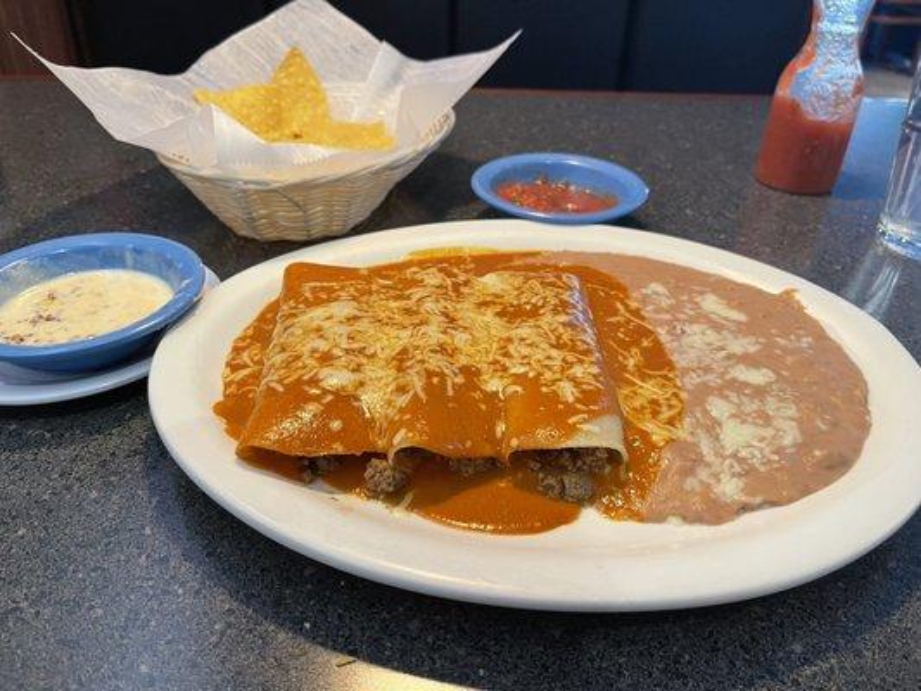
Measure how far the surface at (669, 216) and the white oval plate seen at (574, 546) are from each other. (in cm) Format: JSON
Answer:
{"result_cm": 34.9}
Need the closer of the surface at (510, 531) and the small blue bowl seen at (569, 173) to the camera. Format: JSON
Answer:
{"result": "surface at (510, 531)"}
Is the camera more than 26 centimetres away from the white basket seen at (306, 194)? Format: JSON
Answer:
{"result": true}
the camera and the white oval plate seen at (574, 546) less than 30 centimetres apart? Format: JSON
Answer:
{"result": false}
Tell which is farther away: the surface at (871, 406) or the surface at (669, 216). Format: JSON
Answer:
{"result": "surface at (669, 216)"}
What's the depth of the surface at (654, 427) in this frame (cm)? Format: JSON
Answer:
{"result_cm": 48.6}
